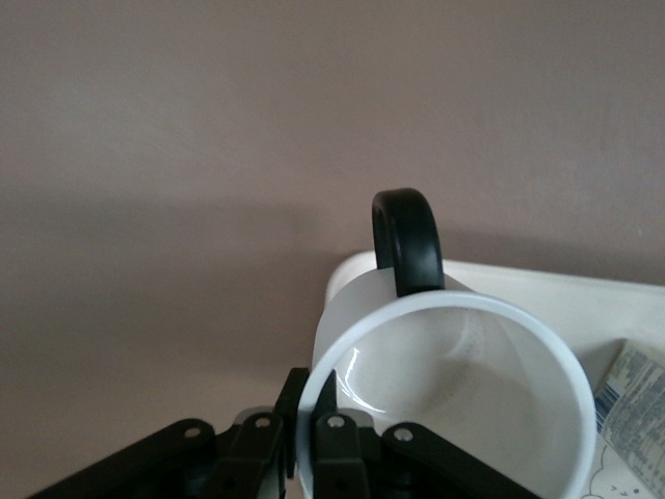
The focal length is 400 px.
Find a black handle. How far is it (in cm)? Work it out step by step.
Position in the image: (407, 239)
Edges: (399, 188), (414, 293)
Size in pixels = sqrt((414 - 399)^2 + (293 - 188)^2) = 106 px
True size: about 3.7 cm
Distance = focal length * true size / size in pixels = 400 * 3.7 / 106 = 14.0 cm
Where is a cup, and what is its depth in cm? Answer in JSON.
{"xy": [457, 395], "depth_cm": 18.6}
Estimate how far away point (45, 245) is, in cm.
30.7
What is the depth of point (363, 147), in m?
0.286
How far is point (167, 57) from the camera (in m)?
0.283
